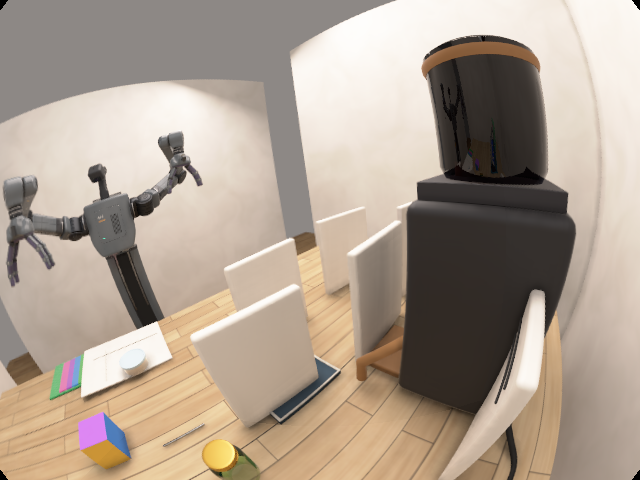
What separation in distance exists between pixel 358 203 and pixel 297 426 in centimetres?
174.7

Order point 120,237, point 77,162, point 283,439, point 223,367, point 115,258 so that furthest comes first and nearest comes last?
point 77,162 → point 115,258 → point 120,237 → point 283,439 → point 223,367

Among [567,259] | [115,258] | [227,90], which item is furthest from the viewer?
[227,90]

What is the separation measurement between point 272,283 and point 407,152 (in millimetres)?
1346

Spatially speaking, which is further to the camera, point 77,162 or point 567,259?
point 77,162

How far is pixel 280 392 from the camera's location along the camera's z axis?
0.47 m

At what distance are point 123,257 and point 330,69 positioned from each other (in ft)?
6.95

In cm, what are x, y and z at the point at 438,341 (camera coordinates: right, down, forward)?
(22.1, 18.9, 37.6)

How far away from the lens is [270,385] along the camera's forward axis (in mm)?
450

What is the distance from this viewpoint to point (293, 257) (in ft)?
2.50

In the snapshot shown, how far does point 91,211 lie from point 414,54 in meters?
2.19

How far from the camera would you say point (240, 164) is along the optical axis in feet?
8.59

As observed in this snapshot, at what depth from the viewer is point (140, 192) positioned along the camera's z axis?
72.15 inches

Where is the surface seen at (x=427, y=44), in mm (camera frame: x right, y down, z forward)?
(720, -1310, 1091)

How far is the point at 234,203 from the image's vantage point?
2642 millimetres

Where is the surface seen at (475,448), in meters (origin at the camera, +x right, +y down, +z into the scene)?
(0.194, 0.260, 0.167)

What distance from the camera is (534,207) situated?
0.23m

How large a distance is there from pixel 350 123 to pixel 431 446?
1.98 m

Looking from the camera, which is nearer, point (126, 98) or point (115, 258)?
point (115, 258)

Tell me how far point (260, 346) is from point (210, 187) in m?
2.39

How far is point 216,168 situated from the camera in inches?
94.79

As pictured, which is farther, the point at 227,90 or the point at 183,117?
the point at 227,90

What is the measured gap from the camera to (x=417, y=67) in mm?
1217
